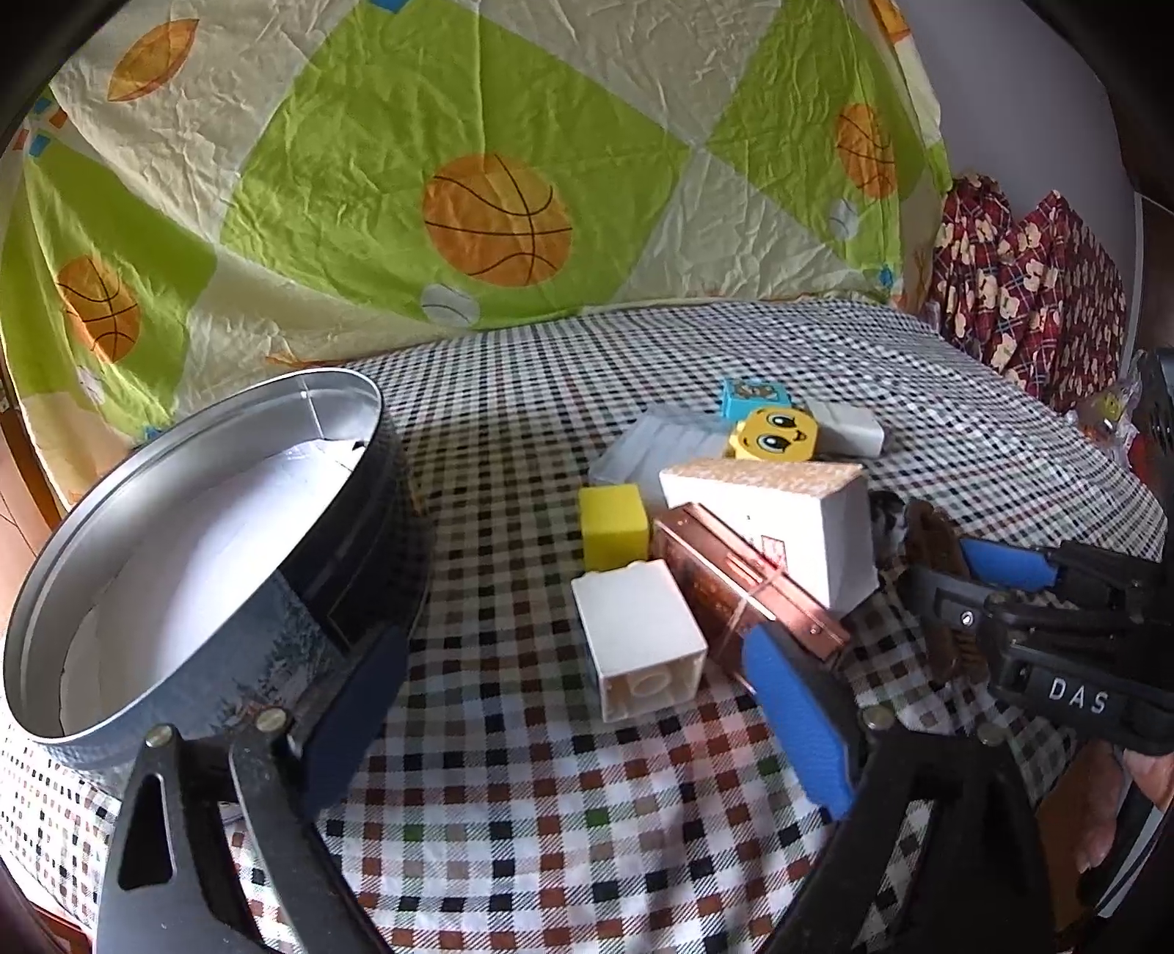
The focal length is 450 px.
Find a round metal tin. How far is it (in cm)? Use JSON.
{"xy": [191, 544], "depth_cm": 21.0}
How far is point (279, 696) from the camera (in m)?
0.099
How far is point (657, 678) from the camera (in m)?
0.119
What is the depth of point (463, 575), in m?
0.189
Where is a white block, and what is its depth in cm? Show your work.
Location: (637, 635)
Edge pixels: (590, 650), (697, 624)
Span in the image = sqrt((697 - 590)**2 + (650 - 624)**2) = 110 px
Physical span ~ 3.1 cm
Depth = focal length * physical span / span in the image = 450 * 3.1 / 110 = 12.7 cm
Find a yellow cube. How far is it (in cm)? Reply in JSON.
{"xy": [612, 525], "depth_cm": 16.3}
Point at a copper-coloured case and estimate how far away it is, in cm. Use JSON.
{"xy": [740, 580], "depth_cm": 12.0}
